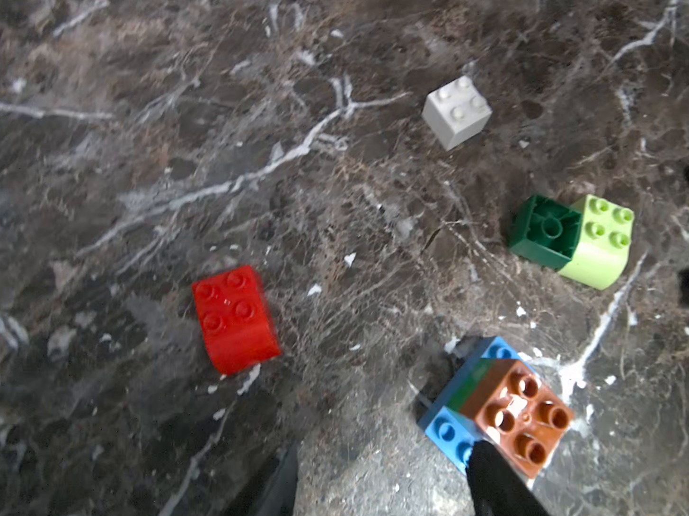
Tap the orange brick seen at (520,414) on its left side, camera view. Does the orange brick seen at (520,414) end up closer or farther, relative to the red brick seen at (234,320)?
farther

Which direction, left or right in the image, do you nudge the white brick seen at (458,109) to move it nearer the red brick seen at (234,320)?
left

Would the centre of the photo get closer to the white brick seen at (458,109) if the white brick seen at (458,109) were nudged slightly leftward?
yes

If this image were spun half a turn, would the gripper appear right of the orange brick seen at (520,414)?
yes

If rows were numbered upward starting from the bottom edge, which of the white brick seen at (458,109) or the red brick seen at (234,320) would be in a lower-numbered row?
the red brick

